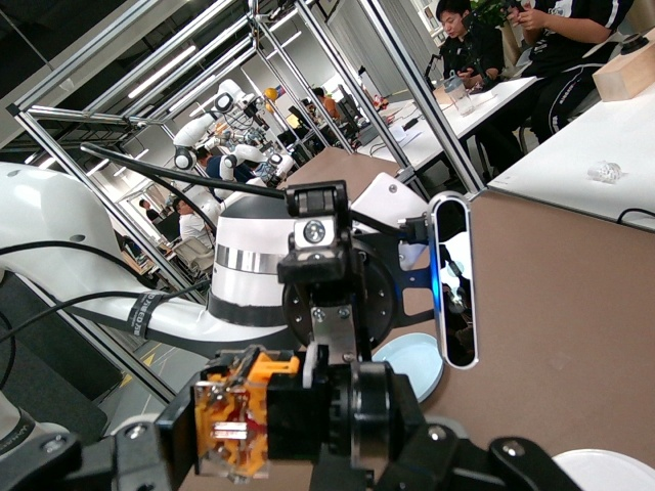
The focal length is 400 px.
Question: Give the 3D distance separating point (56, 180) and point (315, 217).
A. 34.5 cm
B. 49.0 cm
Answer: A.

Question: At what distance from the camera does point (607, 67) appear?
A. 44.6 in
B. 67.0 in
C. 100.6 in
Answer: A.

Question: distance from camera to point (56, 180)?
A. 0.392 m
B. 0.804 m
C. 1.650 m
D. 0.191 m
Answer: A.

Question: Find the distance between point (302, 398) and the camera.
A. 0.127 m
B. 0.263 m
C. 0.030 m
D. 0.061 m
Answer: A.

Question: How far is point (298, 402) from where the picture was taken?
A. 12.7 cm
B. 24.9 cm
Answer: A.

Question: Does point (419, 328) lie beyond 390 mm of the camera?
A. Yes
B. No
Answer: A.

